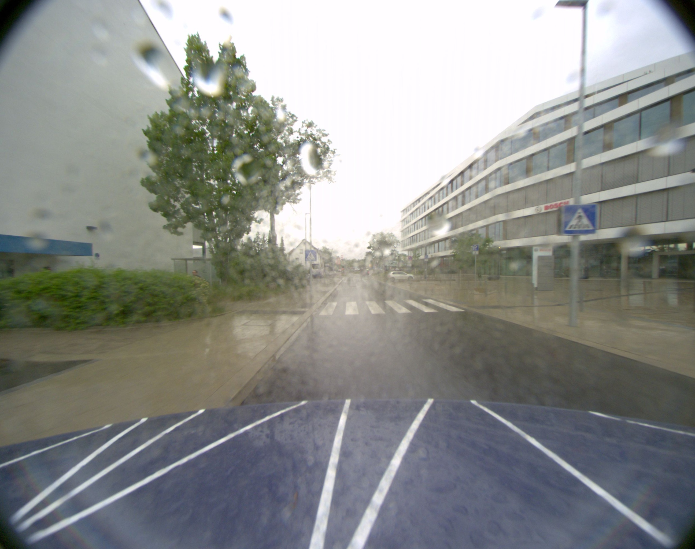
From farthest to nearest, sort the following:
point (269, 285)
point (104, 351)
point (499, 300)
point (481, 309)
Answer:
point (269, 285) → point (499, 300) → point (481, 309) → point (104, 351)

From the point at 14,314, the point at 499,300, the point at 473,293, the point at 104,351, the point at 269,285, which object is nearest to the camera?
the point at 104,351

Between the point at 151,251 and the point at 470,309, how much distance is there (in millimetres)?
19721

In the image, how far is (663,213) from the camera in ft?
76.2

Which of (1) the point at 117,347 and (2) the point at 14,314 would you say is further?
(2) the point at 14,314

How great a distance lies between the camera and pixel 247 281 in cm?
2040

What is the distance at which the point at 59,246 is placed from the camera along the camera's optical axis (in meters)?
9.83

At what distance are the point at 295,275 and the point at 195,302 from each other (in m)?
13.9

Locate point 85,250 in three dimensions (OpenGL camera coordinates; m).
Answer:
(-11.67, 1.20, -10.80)

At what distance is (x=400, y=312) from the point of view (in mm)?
10071

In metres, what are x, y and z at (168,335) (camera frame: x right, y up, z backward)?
(-4.78, -1.55, -6.48)

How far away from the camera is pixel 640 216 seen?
2473 cm

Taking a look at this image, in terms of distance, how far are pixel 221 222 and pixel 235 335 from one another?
956cm

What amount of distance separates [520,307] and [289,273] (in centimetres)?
1681

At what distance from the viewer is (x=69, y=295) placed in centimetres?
613

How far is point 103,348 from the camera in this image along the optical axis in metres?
5.36

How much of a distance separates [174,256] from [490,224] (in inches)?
1777

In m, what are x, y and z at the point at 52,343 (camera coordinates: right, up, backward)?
(-7.11, -1.58, -5.85)

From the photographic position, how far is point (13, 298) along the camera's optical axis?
619cm

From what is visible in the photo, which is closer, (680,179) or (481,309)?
(481,309)

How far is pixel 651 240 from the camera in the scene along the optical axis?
28.8 metres

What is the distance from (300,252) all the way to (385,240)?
2704 centimetres

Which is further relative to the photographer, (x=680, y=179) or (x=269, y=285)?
(x=680, y=179)
